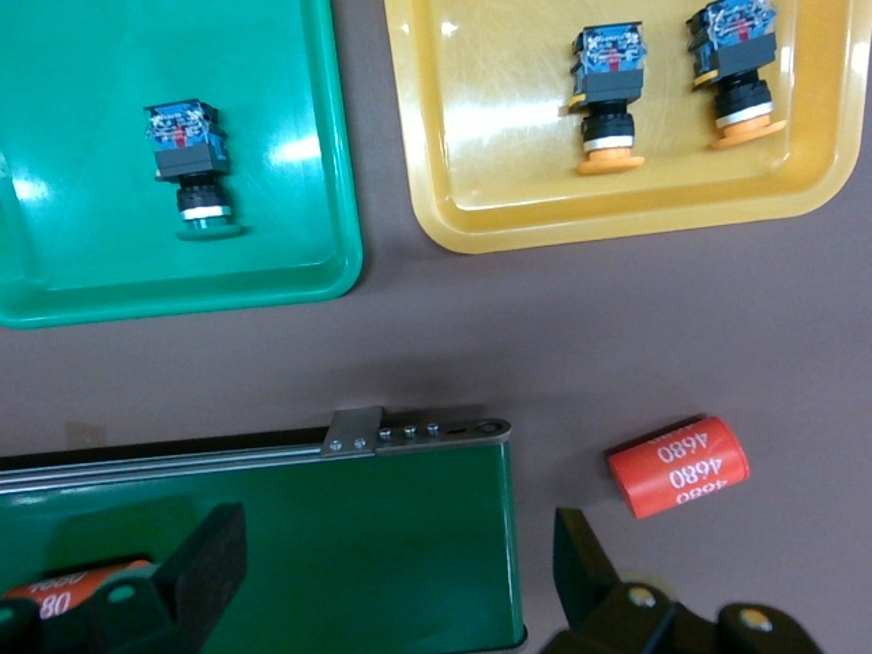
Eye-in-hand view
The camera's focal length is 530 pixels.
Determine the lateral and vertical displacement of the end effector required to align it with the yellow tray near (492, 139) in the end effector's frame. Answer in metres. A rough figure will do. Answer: 0.05 metres to the right and 0.16 metres up
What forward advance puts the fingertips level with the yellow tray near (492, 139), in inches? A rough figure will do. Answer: approximately 7 inches
